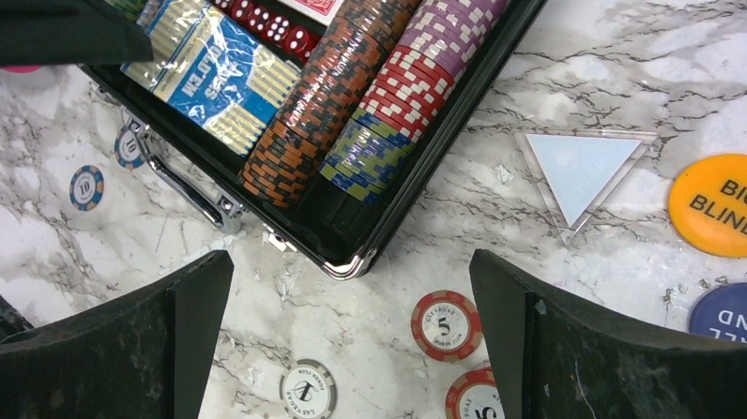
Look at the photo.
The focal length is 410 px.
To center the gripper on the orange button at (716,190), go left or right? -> Right
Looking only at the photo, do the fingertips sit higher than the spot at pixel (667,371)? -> Yes
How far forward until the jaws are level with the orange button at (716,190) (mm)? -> 47 mm
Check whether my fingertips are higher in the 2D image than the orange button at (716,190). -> No
